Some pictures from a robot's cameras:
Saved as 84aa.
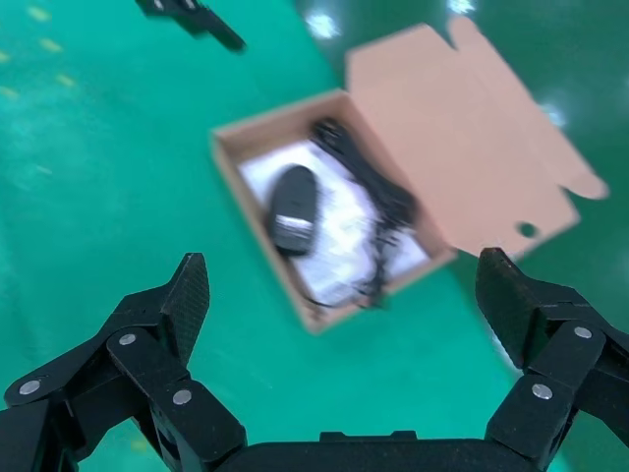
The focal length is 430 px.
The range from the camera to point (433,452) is 66 millimeters.
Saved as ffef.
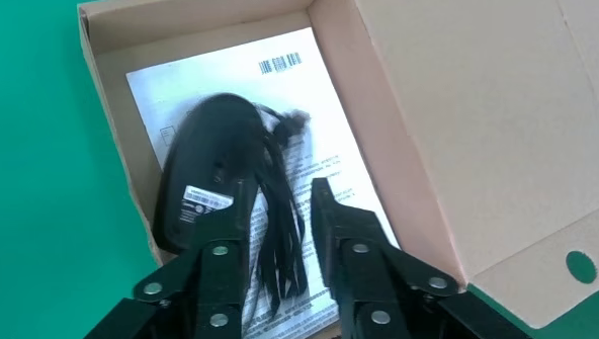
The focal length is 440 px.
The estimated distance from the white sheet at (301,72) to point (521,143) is 170 millimeters.
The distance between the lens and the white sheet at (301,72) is 343 millimeters.
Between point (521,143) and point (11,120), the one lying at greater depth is point (521,143).
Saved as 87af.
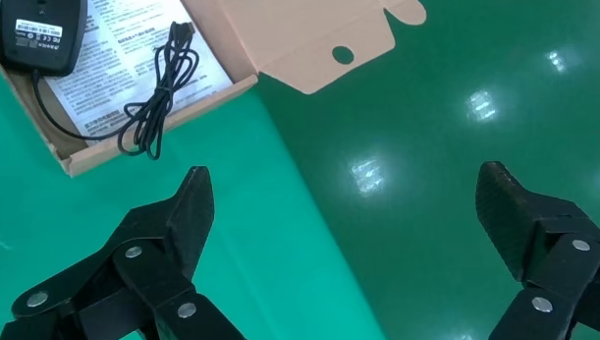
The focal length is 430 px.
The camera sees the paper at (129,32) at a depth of 404 millimeters.
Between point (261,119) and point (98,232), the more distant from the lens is point (261,119).
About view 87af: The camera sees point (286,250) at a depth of 426 millimeters.
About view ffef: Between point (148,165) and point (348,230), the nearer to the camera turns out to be point (348,230).
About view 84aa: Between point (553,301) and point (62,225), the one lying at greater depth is point (62,225).
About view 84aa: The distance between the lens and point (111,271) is 434 millimeters.
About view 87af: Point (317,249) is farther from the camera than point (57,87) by 72 millimeters.
